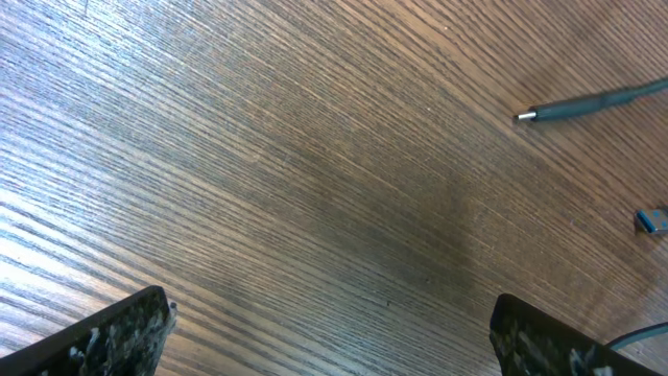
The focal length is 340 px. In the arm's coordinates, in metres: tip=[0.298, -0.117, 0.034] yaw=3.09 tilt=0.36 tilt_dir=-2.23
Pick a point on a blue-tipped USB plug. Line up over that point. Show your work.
Blue-tipped USB plug: at (652, 218)
Going straight down, the gripper lands at: (308, 251)
Error right in the picture ≈ 0.179 m
Error up in the picture ≈ 0.007 m
Picture right, in the arm's axes = (cos(yaw), sin(yaw)) = (cos(3.09), sin(3.09)) = (-0.999, 0.052)
Picture up, in the arm's axes = (-sin(yaw), cos(yaw)) = (-0.052, -0.999)
Move = error right * picture right + error up * picture up = 0.179 * (-0.999, 0.052) + 0.007 * (-0.052, -0.999) = (-0.179, 0.002) m
Target = tip + move = (0.298, -0.117) + (-0.179, 0.002) = (0.119, -0.115) m
Length of the move = sqrt((-0.179)^2 + 0.002^2) = 0.179 m
Already lined up (within 0.02 m)? 0.179 >= 0.02, so no
